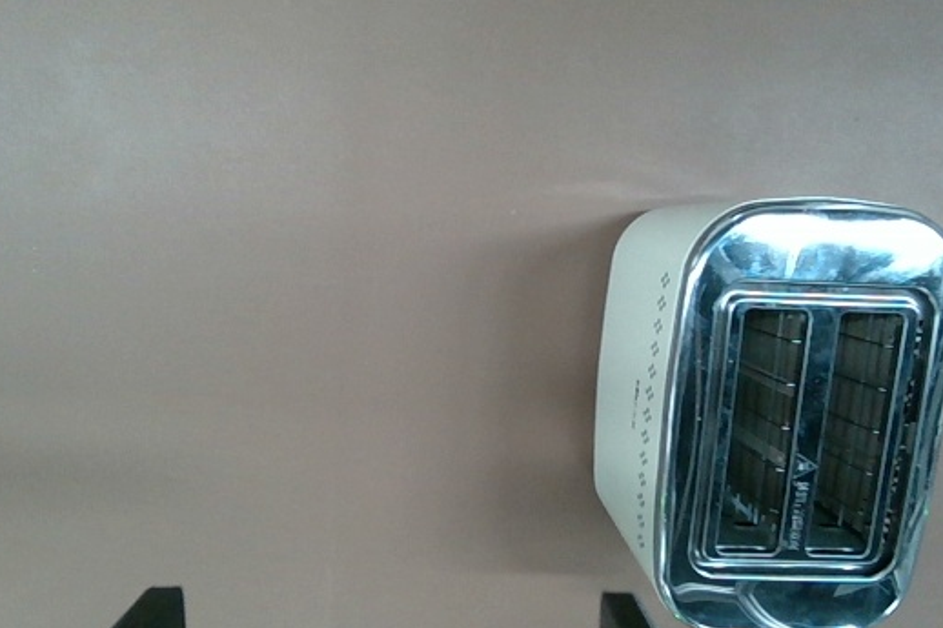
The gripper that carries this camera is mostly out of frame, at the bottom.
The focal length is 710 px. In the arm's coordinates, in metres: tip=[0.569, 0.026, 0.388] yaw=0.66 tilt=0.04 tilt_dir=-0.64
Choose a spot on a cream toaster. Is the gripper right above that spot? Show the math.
Cream toaster: pixel (805, 412)
Spot straight below the gripper: (421, 351)
Offset right in the picture: about 0.208 m
Offset up in the picture: about -0.009 m
Picture right, in the arm's axes = (cos(yaw), sin(yaw)) = (cos(0.66), sin(0.66)) = (0.790, 0.613)
Picture up, in the arm's axes = (-sin(yaw), cos(yaw)) = (-0.613, 0.790)
Move = offset right * picture right + offset up * picture up = 0.208 * (0.790, 0.613) + (-0.009) * (-0.613, 0.790) = (0.170, 0.120) m
New position = tip + move = (0.569, 0.026) + (0.170, 0.120) = (0.739, 0.146) m
Distance to move = sqrt(0.170^2 + 0.120^2) = 0.208 m
Lined up (within 0.02 m)? 0.208 >= 0.02, so no
